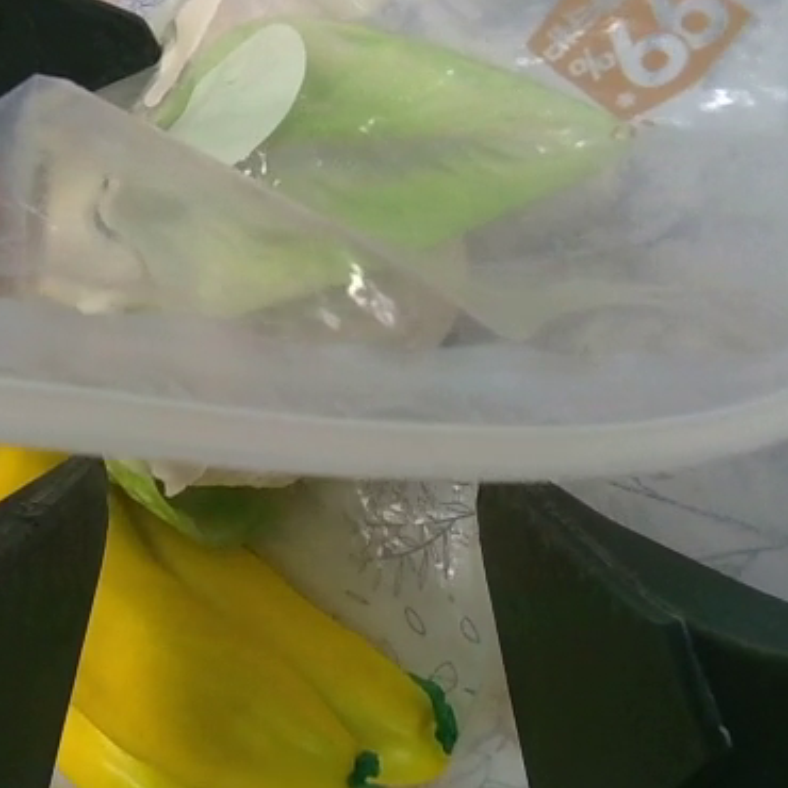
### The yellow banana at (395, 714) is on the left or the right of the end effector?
Right.

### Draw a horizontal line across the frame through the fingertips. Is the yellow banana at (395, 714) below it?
Yes.

